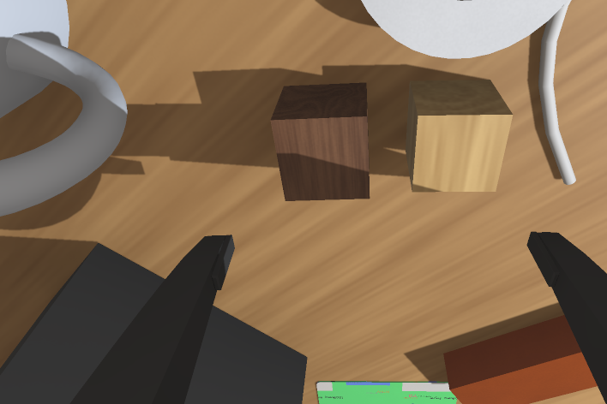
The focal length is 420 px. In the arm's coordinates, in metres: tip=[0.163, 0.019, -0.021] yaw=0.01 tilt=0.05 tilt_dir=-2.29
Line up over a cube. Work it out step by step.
Cube: at (455, 135)
Where the gripper would land: (378, 180)
Gap right in the picture ~ 0.020 m
Gap up in the picture ~ 0.034 m
Picture right, in the arm's axes = (cos(yaw), sin(yaw)) = (cos(0.01), sin(0.01)) = (1.000, 0.010)
Picture up, in the arm's axes = (-sin(yaw), cos(yaw)) = (-0.010, 1.000)
Move = gap right * picture right + gap up * picture up = 0.020 * (1.000, 0.010) + 0.034 * (-0.010, 1.000) = (0.020, 0.034) m
Goal = tip + move = (0.163, 0.019) + (0.020, 0.034) = (0.183, 0.053) m
Distance to move = sqrt(0.020**2 + 0.034**2) = 0.039 m
Already lined up (within 0.02 m)? 0.039 >= 0.02, so no
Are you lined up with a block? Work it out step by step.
Block: at (322, 141)
Where the gripper would land: (378, 180)
Gap right in the picture ~ -0.019 m
Gap up in the picture ~ 0.031 m
Picture right, in the arm's axes = (cos(yaw), sin(yaw)) = (cos(0.01), sin(0.01)) = (1.000, 0.010)
Picture up, in the arm's axes = (-sin(yaw), cos(yaw)) = (-0.010, 1.000)
Move = gap right * picture right + gap up * picture up = -0.019 * (1.000, 0.010) + 0.031 * (-0.010, 1.000) = (-0.019, 0.031) m
Goal = tip + move = (0.163, 0.019) + (-0.019, 0.031) = (0.144, 0.050) m
Distance to move = sqrt((-0.019)**2 + 0.031**2) = 0.036 m
Lined up (within 0.02 m)? 0.036 >= 0.02, so no
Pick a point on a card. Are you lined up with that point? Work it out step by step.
Card: at (385, 395)
Where the gripper would land: (378, 180)
Gap right in the picture ~ 0.009 m
Gap up in the picture ~ -0.160 m
Picture right, in the arm's axes = (cos(yaw), sin(yaw)) = (cos(0.01), sin(0.01)) = (1.000, 0.010)
Picture up, in the arm's axes = (-sin(yaw), cos(yaw)) = (-0.010, 1.000)
Move = gap right * picture right + gap up * picture up = 0.009 * (1.000, 0.010) + (-0.160) * (-0.010, 1.000) = (0.011, -0.160) m
Goal = tip + move = (0.163, 0.019) + (0.011, -0.160) = (0.174, -0.141) m
Distance to move = sqrt(0.011**2 + (-0.160)**2) = 0.160 m
Lined up (within 0.02 m)? 0.160 >= 0.02, so no
